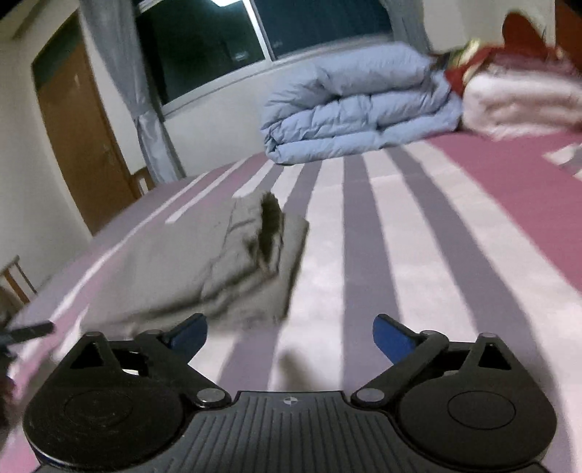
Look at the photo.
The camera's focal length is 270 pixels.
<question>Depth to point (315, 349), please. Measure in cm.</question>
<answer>20.2 centimetres.</answer>
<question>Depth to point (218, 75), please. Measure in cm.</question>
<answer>139.5 centimetres.</answer>
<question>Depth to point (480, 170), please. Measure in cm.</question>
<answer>36.1 centimetres.</answer>
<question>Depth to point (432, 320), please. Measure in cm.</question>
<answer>18.5 centimetres.</answer>
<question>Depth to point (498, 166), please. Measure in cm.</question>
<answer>35.8 centimetres.</answer>
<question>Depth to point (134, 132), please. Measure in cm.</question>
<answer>152.9 centimetres.</answer>
